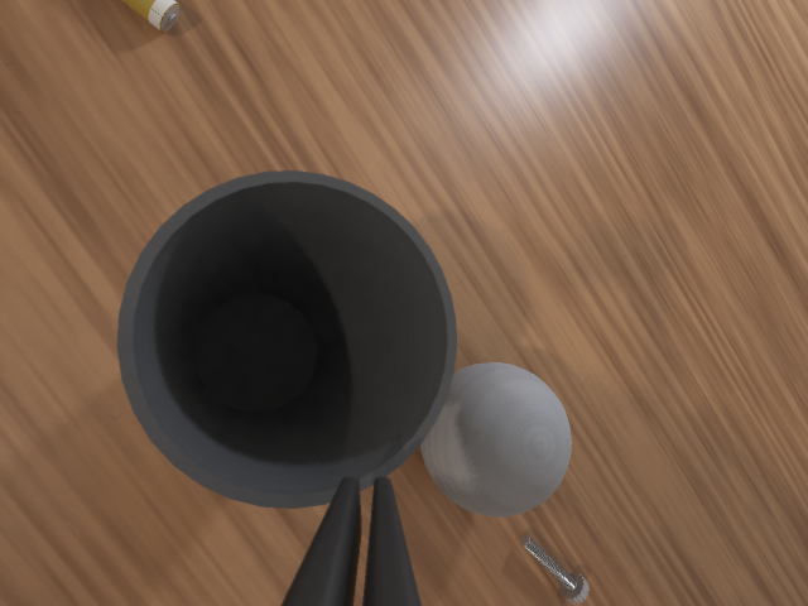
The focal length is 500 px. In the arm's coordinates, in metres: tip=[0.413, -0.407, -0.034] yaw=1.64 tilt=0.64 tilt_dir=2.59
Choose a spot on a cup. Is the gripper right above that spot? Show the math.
Cup: pixel (287, 338)
Spot straight below the gripper: (353, 492)
Error right in the image ≈ 0.001 m
Error up in the image ≈ 0.045 m
Image right, in the arm's axes = (cos(yaw), sin(yaw)) = (cos(1.64), sin(1.64)) = (-0.069, 0.998)
Image up, in the arm's axes = (-sin(yaw), cos(yaw)) = (-0.998, -0.069)
Move = error right * image right + error up * image up = 0.001 * (-0.069, 0.998) + 0.045 * (-0.998, -0.069) = (-0.045, -0.002) m
Goal = tip + move = (0.413, -0.407) + (-0.045, -0.002) = (0.368, -0.409) m
Length of the move = sqrt((-0.045)^2 + (-0.002)^2) = 0.045 m
Lined up (within 0.02 m)? 0.045 >= 0.02, so no
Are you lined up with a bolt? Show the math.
Bolt: pixel (568, 582)
Spot straight below the gripper: (353, 492)
Error right in the image ≈ 0.146 m
Error up in the image ≈ -0.078 m
Image right, in the arm's axes = (cos(yaw), sin(yaw)) = (cos(1.64), sin(1.64)) = (-0.069, 0.998)
Image up, in the arm's axes = (-sin(yaw), cos(yaw)) = (-0.998, -0.069)
Move = error right * image right + error up * image up = 0.146 * (-0.069, 0.998) + (-0.078) * (-0.998, -0.069) = (0.068, 0.151) m
Goal = tip + move = (0.413, -0.407) + (0.068, 0.151) = (0.481, -0.256) m
Length of the move = sqrt(0.068^2 + 0.151^2) = 0.166 m
Lined up (within 0.02 m)? 0.166 >= 0.02, so no
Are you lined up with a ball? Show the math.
Ball: pixel (499, 441)
Spot straight below the gripper: (353, 492)
Error right in the image ≈ 0.072 m
Error up in the image ≈ 0.003 m
Image right, in the arm's axes = (cos(yaw), sin(yaw)) = (cos(1.64), sin(1.64)) = (-0.069, 0.998)
Image up, in the arm's axes = (-sin(yaw), cos(yaw)) = (-0.998, -0.069)
Move = error right * image right + error up * image up = 0.072 * (-0.069, 0.998) + 0.003 * (-0.998, -0.069) = (-0.008, 0.072) m
Goal = tip + move = (0.413, -0.407) + (-0.008, 0.072) = (0.405, -0.335) m
Length of the move = sqrt((-0.008)^2 + 0.072^2) = 0.072 m
Lined up (within 0.02 m)? 0.072 >= 0.02, so no
